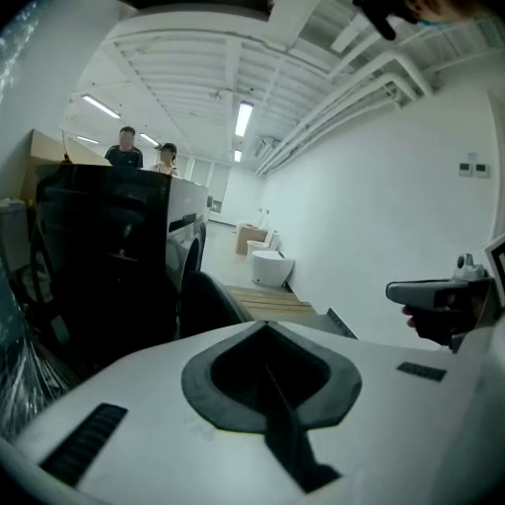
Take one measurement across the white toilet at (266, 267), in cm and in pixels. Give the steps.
Physical size ≈ 58.3 cm
Edges: (253, 266), (291, 271)
Size in pixels = √((291 − 253)² + (271 − 266)²) = 38 px
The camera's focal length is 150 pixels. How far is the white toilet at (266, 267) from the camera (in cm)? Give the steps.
Distance = focal length × physical size / size in pixels = 150 × 58.3 / 38 = 230.1 cm
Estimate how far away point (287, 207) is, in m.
2.956
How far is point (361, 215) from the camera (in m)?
1.236
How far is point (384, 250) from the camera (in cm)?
97.5
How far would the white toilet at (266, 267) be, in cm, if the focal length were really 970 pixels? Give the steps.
Distance = focal length × physical size / size in pixels = 970 × 58.3 / 38 = 1488.2 cm
